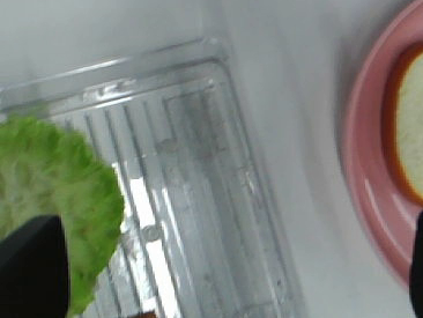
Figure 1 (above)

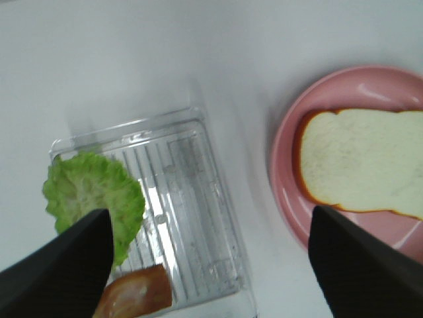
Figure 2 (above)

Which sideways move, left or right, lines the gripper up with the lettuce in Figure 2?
left
